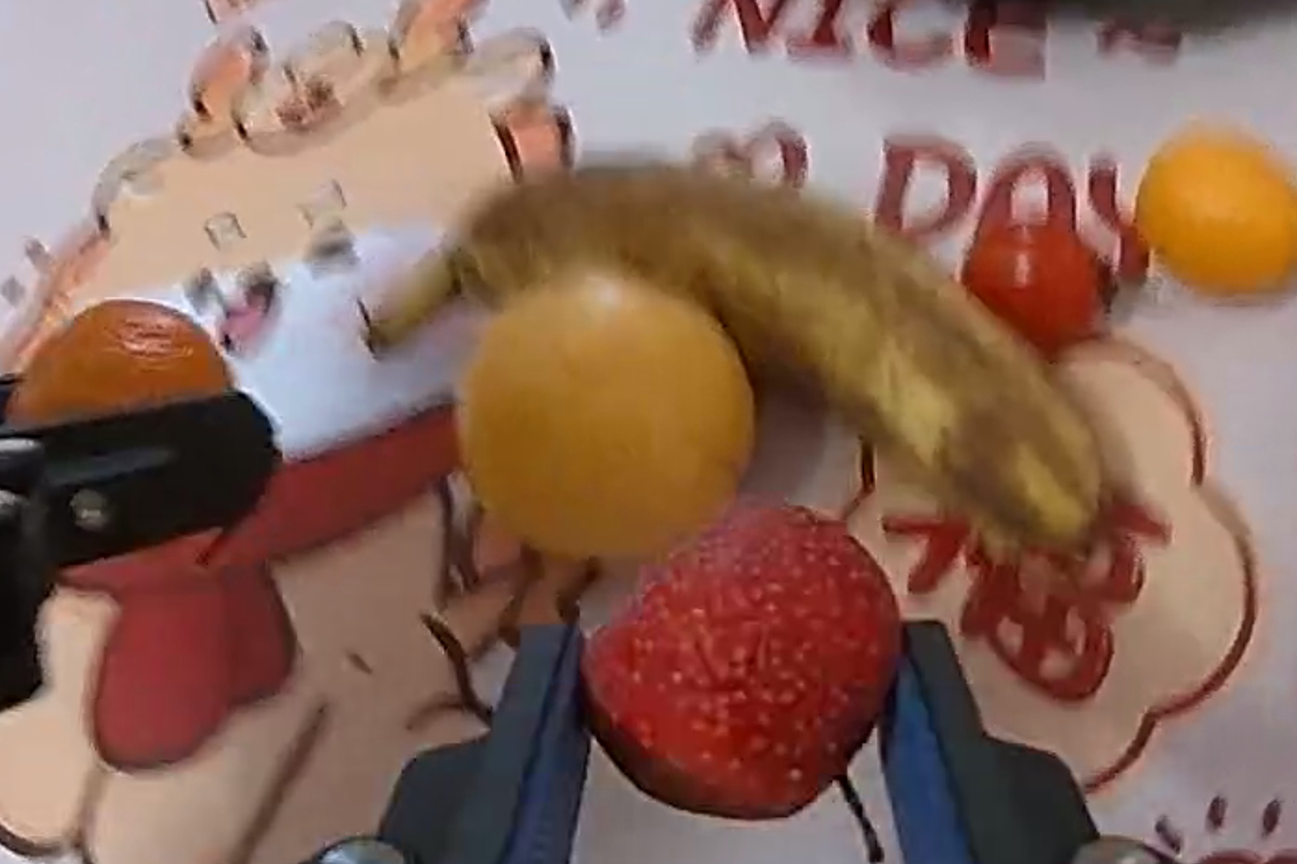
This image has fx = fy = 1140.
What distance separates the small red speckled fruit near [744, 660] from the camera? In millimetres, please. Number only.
108
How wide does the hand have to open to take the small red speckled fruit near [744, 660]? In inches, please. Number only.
1.4
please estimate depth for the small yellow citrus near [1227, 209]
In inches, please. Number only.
8.0
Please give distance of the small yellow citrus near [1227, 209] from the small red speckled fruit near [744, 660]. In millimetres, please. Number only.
146
